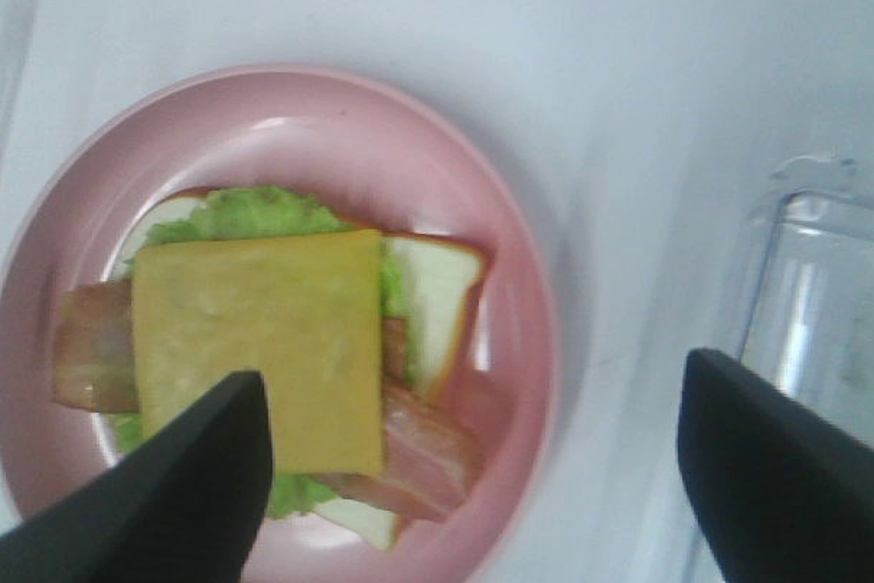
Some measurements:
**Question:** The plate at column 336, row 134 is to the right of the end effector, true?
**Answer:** No

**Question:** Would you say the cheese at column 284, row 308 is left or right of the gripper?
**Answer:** left

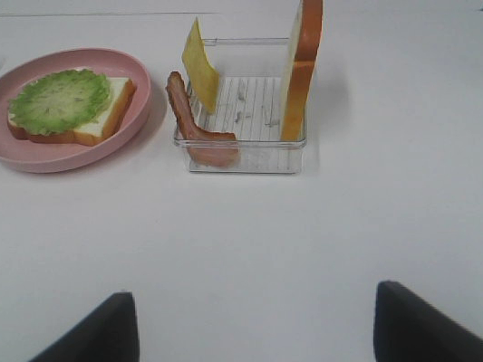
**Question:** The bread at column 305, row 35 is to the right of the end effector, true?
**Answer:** Yes

